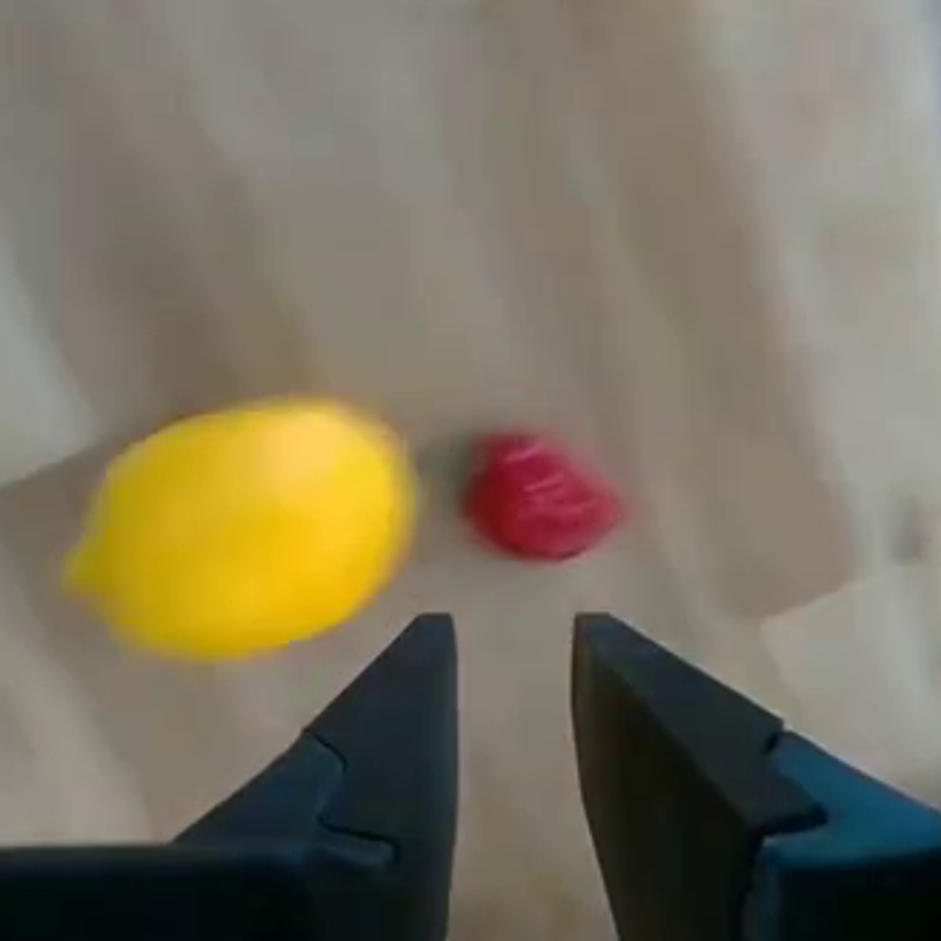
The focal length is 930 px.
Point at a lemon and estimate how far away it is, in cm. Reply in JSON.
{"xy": [250, 510], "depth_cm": 17.6}
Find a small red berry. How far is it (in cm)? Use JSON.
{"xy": [544, 507], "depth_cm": 21.4}
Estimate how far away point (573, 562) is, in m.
0.241
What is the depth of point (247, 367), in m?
0.214
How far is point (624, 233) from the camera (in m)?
0.223
